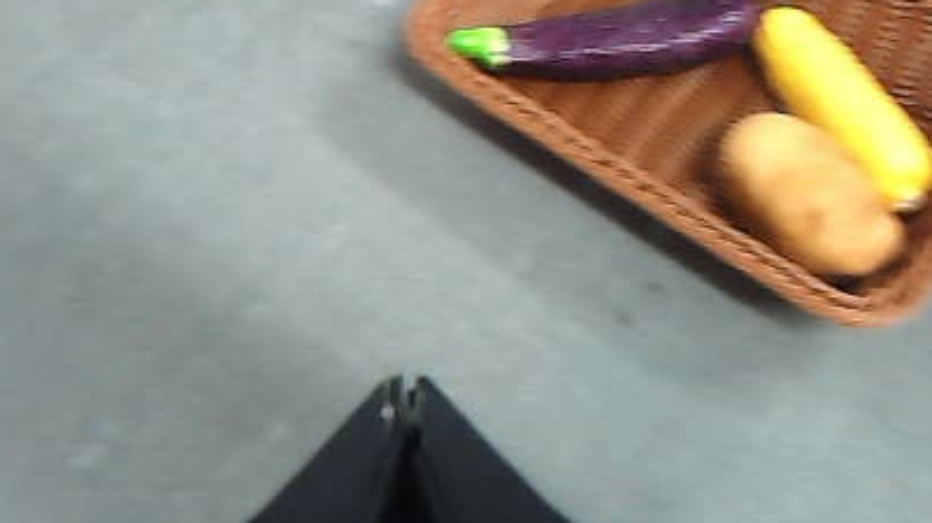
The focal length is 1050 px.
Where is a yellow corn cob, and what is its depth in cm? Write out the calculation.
Location: (819, 80)
Opposite edges: (822, 128), (873, 77)
Size in the image = sqrt((873 - 822)^2 + (128 - 77)^2) = 72 px
True size ≈ 3.9 cm
Distance = focal length * true size / size in the image = 1050 * 3.9 / 72 = 56.9 cm
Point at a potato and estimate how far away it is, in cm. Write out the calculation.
Location: (793, 184)
Opposite edges: (733, 126), (874, 268)
Size in the image = sqrt((874 - 733)^2 + (268 - 126)^2) = 200 px
True size ≈ 9.7 cm
Distance = focal length * true size / size in the image = 1050 * 9.7 / 200 = 50.9 cm
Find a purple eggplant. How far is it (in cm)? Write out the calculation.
Location: (700, 24)
Opposite edges: (479, 65), (756, 17)
Size in the image = sqrt((756 - 479)^2 + (65 - 17)^2) = 281 px
True size ≈ 15.7 cm
Distance = focal length * true size / size in the image = 1050 * 15.7 / 281 = 58.7 cm
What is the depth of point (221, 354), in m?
0.56
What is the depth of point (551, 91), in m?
0.61
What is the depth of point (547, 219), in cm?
57.6
